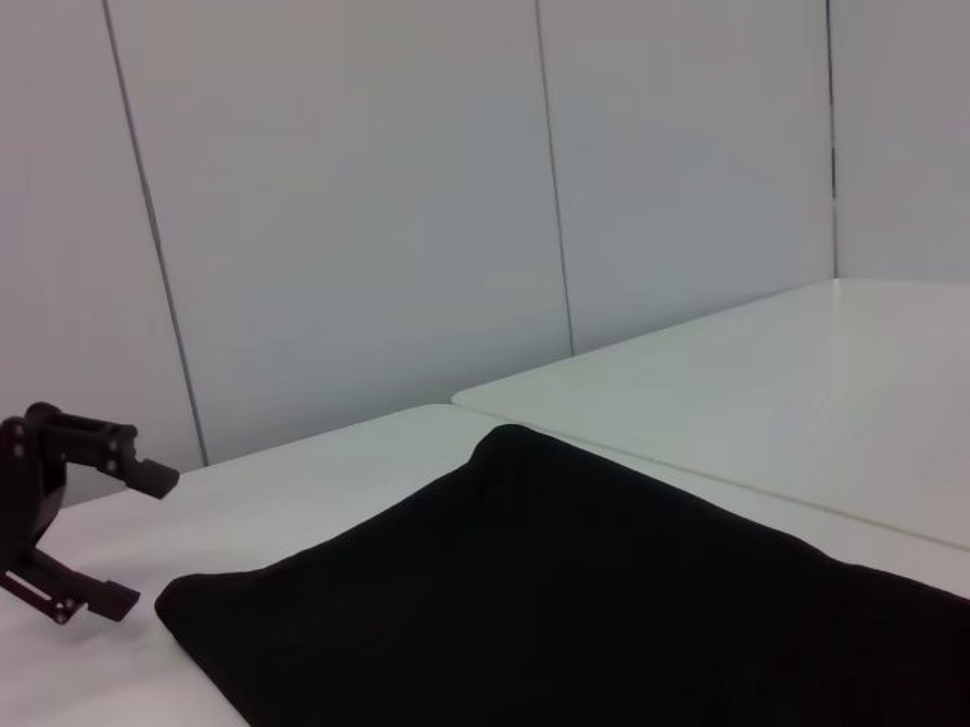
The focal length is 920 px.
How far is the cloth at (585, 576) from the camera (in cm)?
47.6
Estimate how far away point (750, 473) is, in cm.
57.7
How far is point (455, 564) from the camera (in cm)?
48.1
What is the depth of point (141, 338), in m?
0.767
